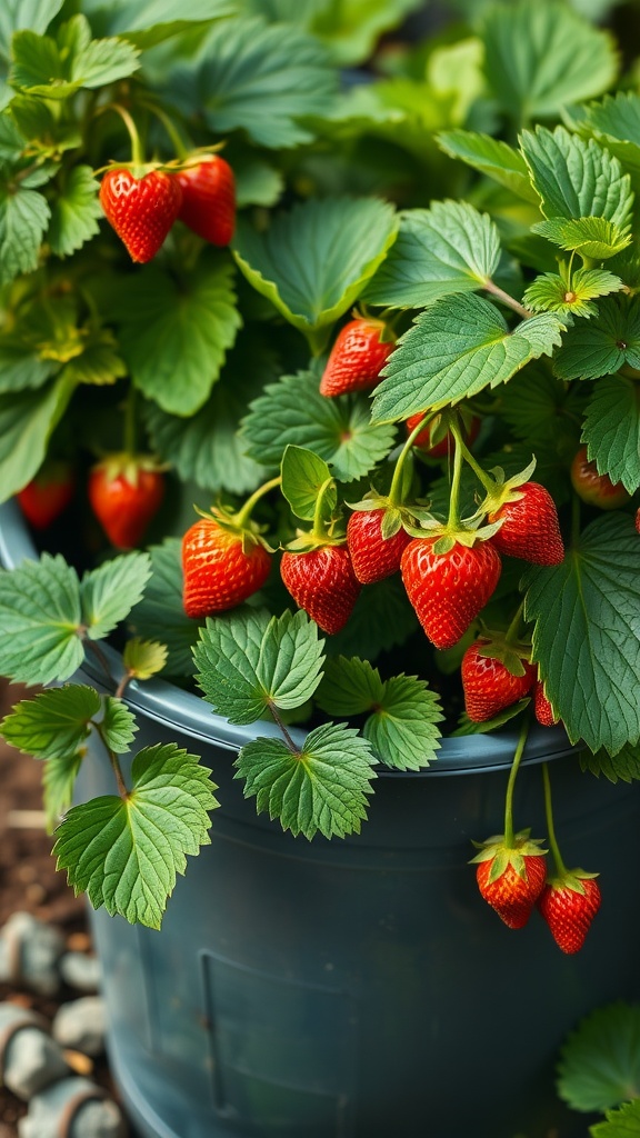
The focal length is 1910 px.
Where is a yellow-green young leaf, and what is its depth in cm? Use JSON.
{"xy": [138, 835], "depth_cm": 74.1}
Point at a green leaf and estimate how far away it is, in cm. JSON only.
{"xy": [459, 356], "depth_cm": 71.3}
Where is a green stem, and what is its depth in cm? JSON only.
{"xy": [511, 787], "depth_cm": 73.8}
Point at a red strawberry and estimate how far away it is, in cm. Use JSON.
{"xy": [449, 585], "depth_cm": 69.3}
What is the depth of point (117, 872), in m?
0.73
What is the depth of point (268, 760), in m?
0.73
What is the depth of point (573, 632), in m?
0.75
